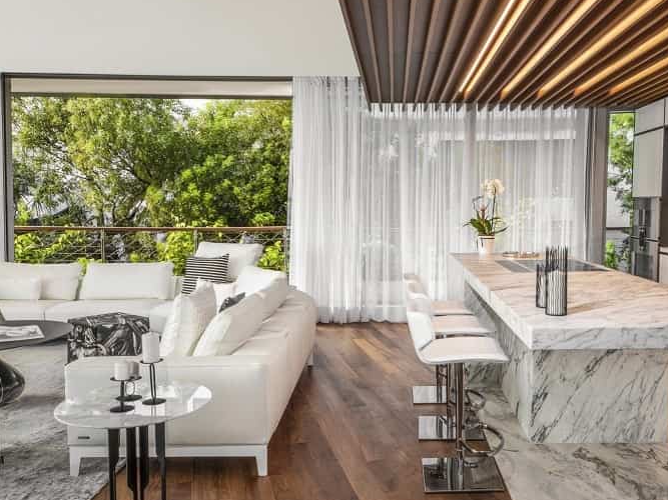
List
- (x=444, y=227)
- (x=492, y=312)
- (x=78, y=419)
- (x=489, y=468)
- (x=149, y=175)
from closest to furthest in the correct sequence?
(x=78, y=419), (x=489, y=468), (x=492, y=312), (x=444, y=227), (x=149, y=175)

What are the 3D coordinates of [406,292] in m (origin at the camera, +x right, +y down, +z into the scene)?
(0.39, 0.23, 3.47)

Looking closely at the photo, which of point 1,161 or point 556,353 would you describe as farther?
point 1,161

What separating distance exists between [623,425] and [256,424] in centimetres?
199

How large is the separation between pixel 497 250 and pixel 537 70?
9.35 ft

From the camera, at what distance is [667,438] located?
351 centimetres

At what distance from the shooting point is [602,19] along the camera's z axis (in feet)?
11.8

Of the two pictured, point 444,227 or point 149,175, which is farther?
point 149,175

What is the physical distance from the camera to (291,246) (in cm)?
708

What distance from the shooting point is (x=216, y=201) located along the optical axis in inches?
460

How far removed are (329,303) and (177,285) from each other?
168cm

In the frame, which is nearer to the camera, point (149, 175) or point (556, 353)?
point (556, 353)

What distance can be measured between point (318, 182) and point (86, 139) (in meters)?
6.15

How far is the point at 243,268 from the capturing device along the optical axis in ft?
19.5

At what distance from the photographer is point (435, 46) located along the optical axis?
429 cm

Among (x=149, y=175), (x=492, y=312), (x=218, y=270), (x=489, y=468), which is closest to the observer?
(x=489, y=468)

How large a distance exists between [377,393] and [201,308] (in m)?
1.58

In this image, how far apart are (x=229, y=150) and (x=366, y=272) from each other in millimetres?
5495

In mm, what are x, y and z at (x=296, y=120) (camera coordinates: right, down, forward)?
(-398, -1401, 6964)

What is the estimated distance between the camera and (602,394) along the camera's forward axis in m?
3.50

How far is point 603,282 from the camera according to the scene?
11.8ft

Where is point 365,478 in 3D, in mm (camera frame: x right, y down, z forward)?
(150, 1099, 3116)

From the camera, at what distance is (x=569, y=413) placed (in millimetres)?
3520
